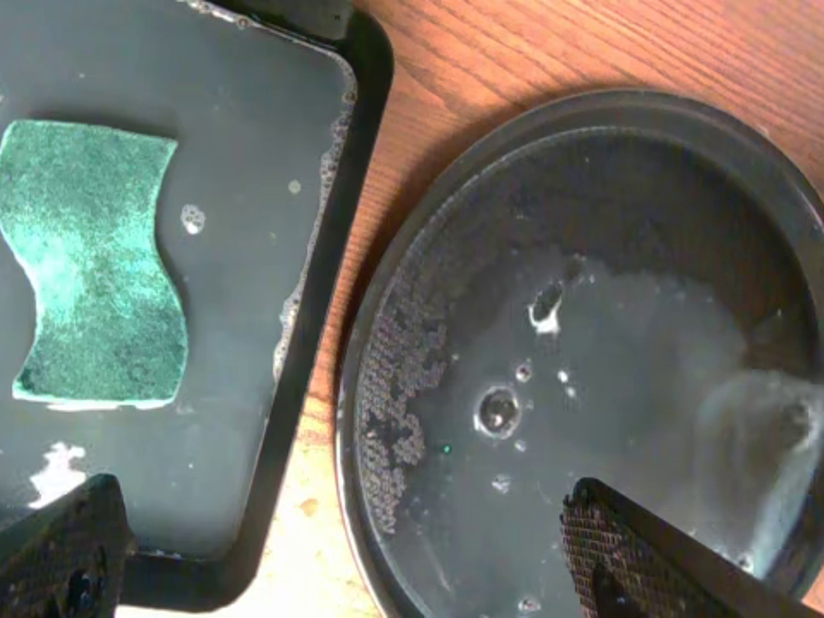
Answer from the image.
Query: From the fingertips, how far forward (along the gripper axis) is the dark green sponge located at (79, 172)? I need it in centimeters.
Result: 15.5 centimetres
Query: You're looking through the wrist camera. How would you move to aim straight at the dark green sponge located at (79, 172)? I need it in centimeters.
Result: 10.7 centimetres left, 2.3 centimetres up
